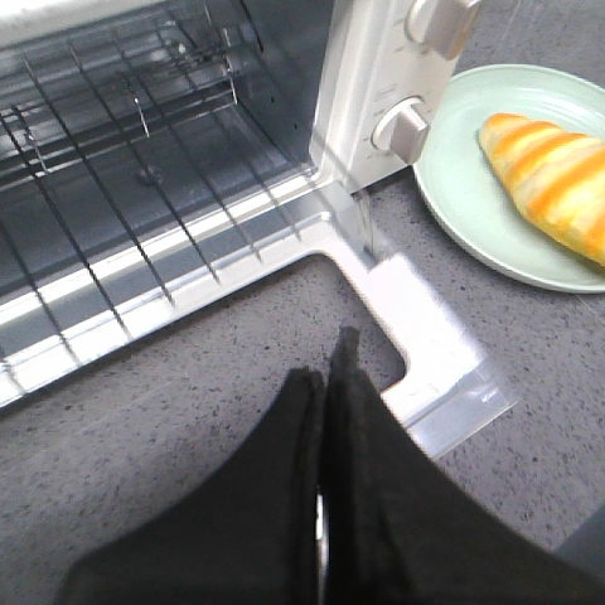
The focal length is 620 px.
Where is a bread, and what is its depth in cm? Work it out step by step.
Pixel: (577, 185)
Edge pixels: (553, 237), (601, 142)
Size in the image = √((601 - 553)² + (237 - 142)²) = 106 px
Real size ≈ 6.6 cm
Distance = focal length × real size / size in the image = 620 × 6.6 / 106 = 38.6 cm
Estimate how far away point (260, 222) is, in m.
0.346
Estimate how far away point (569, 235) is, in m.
0.380
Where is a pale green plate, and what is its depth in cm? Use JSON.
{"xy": [468, 202], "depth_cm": 42.1}
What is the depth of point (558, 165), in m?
0.382
